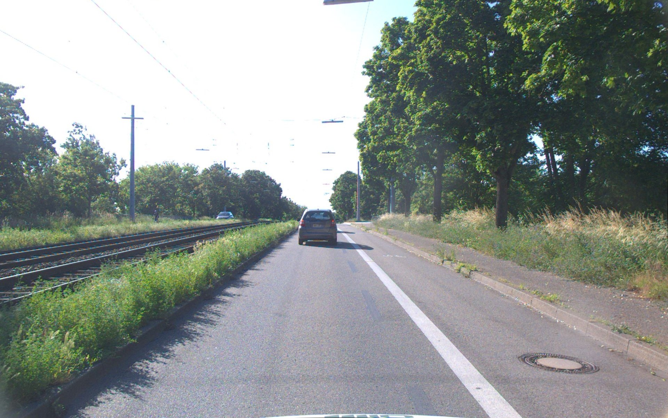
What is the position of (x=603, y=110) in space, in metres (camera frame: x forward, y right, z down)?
(17.80, 8.36, -2.86)

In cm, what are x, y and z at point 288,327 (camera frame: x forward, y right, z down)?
(718, -65, 148)

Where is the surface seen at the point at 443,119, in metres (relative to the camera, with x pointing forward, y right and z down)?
(21.13, 3.91, -3.08)

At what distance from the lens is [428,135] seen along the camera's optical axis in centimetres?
2207

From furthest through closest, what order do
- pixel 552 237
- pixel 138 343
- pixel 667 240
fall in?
pixel 552 237 > pixel 667 240 > pixel 138 343

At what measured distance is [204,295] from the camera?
365 inches

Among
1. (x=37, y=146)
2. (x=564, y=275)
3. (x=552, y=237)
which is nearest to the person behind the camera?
(x=564, y=275)

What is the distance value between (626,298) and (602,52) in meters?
3.93

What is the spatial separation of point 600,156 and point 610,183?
1096mm

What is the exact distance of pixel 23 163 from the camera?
141ft

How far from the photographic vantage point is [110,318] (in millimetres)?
5567

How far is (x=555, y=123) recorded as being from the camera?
18676 mm

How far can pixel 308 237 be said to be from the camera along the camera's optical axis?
23227 millimetres

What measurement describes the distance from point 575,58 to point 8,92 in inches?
1485

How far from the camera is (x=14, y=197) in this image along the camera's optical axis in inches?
1799

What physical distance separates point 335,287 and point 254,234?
31.4 ft

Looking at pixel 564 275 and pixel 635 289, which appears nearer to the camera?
pixel 635 289

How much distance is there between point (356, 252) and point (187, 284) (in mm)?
11519

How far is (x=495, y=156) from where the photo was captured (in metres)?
17.9

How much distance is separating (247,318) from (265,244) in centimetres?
1211

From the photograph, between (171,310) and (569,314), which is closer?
(171,310)

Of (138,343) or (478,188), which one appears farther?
(478,188)

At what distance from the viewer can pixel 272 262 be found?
1567cm
